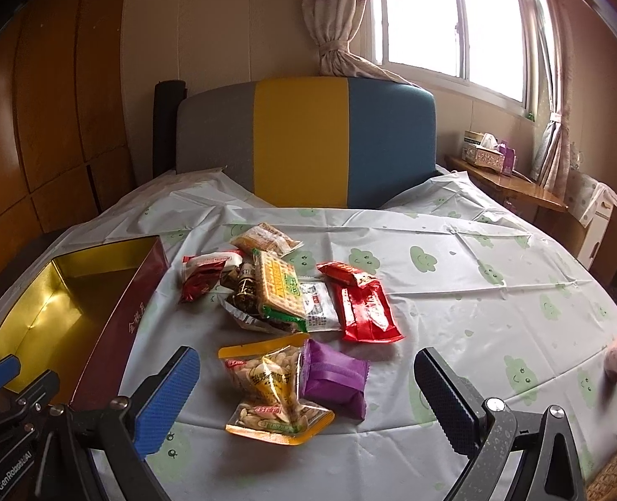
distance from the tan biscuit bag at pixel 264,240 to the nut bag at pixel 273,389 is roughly 23.1 centimetres
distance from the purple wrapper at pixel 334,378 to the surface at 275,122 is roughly 97.8 centimetres
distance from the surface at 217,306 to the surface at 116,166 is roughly 141.2 centimetres
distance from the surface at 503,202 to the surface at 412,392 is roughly 92.0 centimetres
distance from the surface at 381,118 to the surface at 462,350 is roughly 92.5 centimetres
